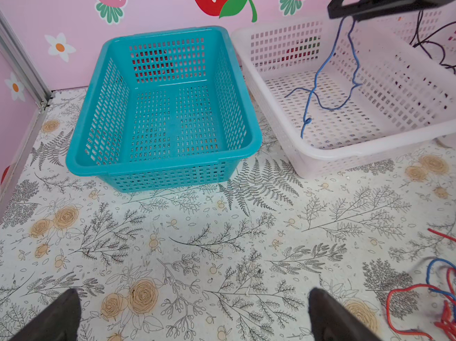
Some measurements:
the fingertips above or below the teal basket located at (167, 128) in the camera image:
below
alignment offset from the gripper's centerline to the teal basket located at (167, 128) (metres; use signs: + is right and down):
-0.05, 0.06
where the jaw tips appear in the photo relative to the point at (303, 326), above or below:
above
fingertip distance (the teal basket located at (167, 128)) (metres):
0.41
